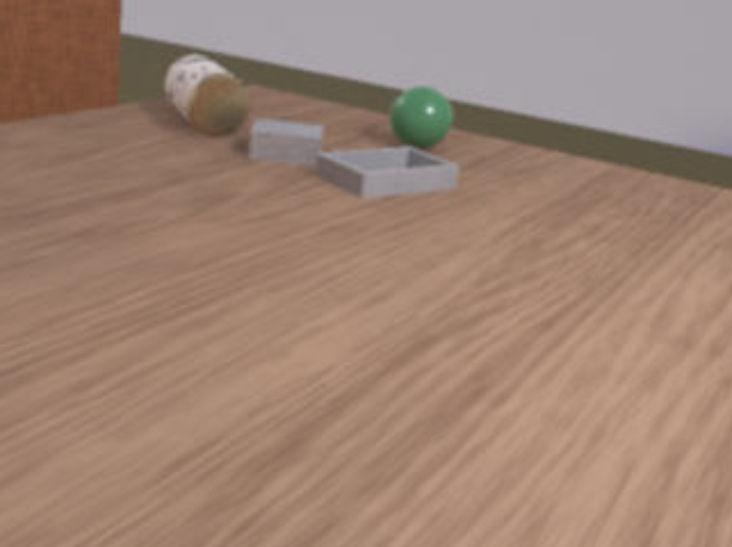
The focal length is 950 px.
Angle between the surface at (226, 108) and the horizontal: 90 degrees
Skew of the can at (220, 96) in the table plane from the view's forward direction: 26 degrees
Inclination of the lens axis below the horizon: 20 degrees
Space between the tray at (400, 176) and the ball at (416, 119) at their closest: 6.3 centimeters
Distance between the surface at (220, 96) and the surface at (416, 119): 20.4 centimeters
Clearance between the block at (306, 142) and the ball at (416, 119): 9.0 centimeters
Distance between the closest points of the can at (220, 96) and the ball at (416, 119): 15.1 centimeters
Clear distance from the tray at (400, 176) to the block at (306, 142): 2.9 centimeters
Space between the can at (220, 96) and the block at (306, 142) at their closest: 2.9 centimeters
